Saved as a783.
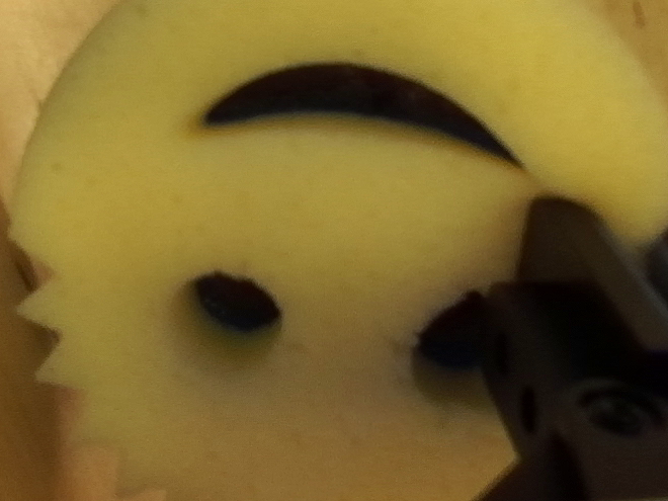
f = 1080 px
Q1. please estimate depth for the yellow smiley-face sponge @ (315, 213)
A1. 6.0 inches

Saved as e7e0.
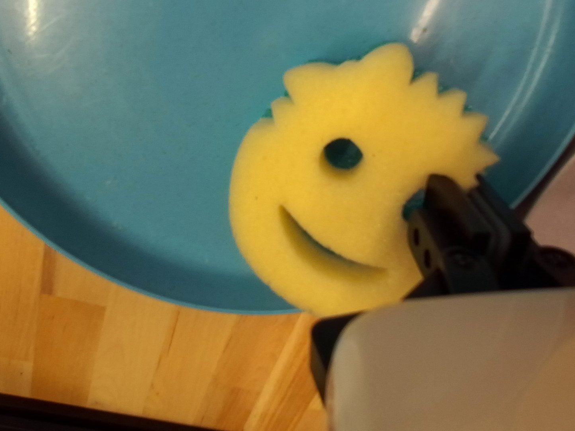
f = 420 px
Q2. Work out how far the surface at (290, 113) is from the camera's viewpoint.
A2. 5.9 inches

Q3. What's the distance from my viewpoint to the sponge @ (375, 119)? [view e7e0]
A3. 5.8 inches

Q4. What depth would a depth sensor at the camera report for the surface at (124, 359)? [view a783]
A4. 6.4 inches

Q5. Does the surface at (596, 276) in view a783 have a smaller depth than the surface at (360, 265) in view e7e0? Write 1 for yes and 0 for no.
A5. 1

